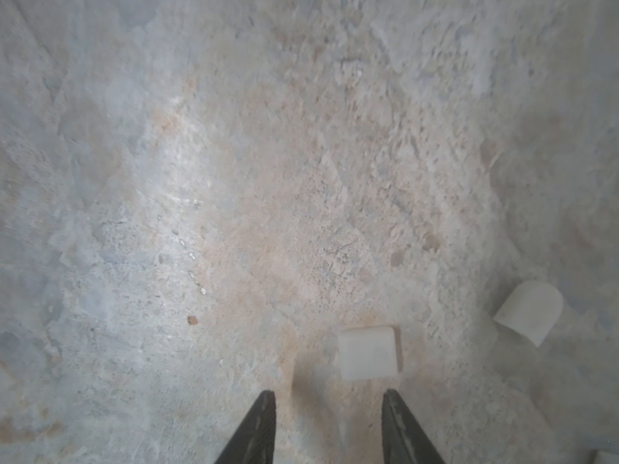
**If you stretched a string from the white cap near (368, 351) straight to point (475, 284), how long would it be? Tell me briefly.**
48 mm

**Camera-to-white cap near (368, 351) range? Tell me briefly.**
It's about 101 mm away.

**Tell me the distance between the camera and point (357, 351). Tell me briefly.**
102 mm or so.

